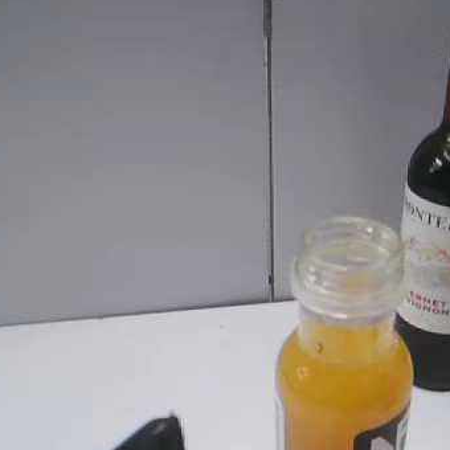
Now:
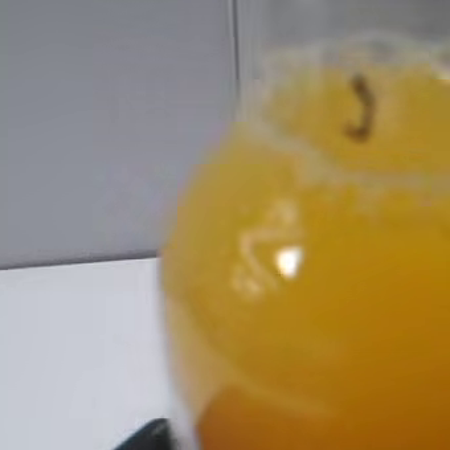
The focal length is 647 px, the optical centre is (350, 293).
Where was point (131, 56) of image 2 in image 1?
[215, 203]
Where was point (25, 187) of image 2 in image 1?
[150, 274]
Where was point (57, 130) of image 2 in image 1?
[171, 243]
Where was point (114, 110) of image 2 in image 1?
[203, 231]
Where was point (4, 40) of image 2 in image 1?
[146, 199]
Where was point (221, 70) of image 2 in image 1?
[266, 207]
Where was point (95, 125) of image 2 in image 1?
[192, 239]
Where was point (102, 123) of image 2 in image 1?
[196, 238]
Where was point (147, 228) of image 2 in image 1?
[219, 295]
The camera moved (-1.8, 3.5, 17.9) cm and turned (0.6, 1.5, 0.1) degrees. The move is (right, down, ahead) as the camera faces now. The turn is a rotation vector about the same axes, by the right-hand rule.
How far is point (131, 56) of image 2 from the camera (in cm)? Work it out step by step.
Same point in image 1: (215, 203)
Lens distortion: small
Without the rotation = (215, 203) rotated by (-0.6, -1.5, -0.1) degrees = (197, 210)
Shift in y = 210 - 56 = 154 px
Pixels from centre = 210 - 293 = -83 px
Depth = (focal length * move down - pixels from centre * move ahead) / shift = (647 * 3.5 - (-83) * 17.9) / 154 = (2264.5 - (-1485.7)) / 154 = 3750.2 / 154 = 24.4 cm
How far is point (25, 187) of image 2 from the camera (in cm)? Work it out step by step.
Same point in image 1: (150, 274)
Lens distortion: small
Without the rotation = (150, 274) rotated by (-0.6, -1.5, -0.1) degrees = (131, 281)
Shift in x = 131 - 25 = 106 px
Pixels from centre = 131 - 350 = -219 px
Depth = (focal length * move right - pixels from centre * move ahead) / shift = (647 * (-1.8) - (-219) * 17.9) / 106 = (-1164.6 - (-3920.1)) / 106 = 2755.5 / 106 = 26.0 cm
